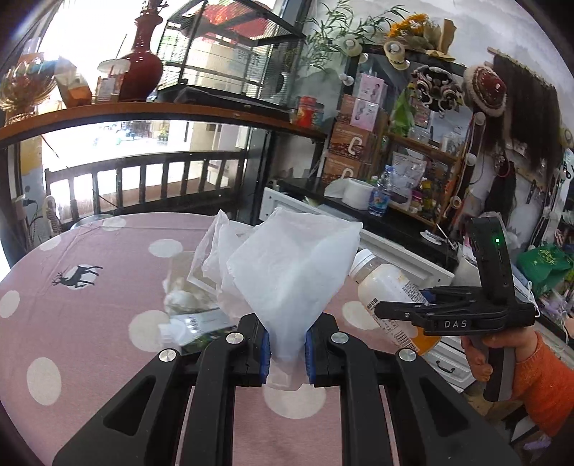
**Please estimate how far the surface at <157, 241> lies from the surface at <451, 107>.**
About 1255 mm.

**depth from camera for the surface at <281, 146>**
About 1370 mm.

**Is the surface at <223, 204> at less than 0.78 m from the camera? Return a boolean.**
False

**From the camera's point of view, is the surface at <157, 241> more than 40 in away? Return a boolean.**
False

